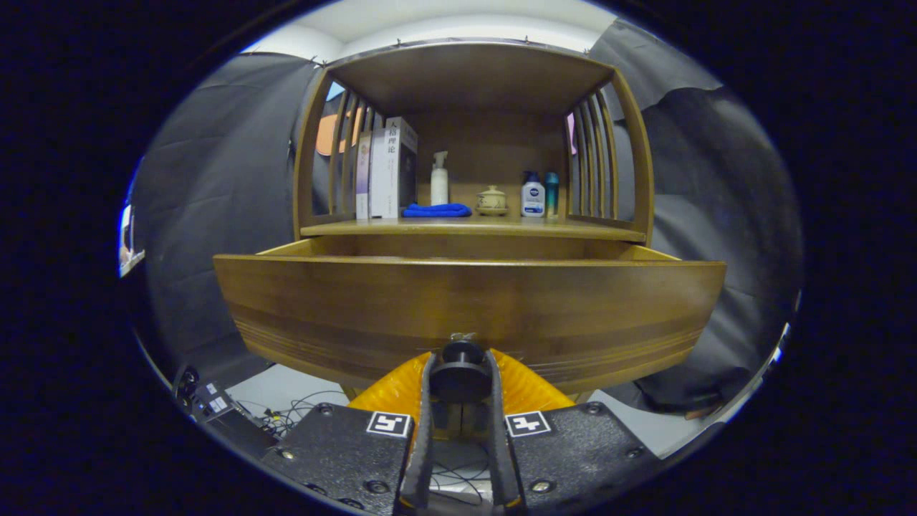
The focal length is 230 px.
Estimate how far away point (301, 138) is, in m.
0.255
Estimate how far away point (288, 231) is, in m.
0.962
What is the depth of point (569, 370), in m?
0.143
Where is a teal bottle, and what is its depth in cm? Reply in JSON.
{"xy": [551, 193], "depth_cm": 56.5}
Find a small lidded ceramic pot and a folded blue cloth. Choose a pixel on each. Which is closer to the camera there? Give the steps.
Small lidded ceramic pot: at (491, 201), depth ≈ 52.7 cm
Folded blue cloth: at (437, 210), depth ≈ 47.3 cm
Comparison: 47.3 < 52.7
Answer: folded blue cloth
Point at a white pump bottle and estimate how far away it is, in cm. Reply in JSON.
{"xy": [439, 180], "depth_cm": 54.9}
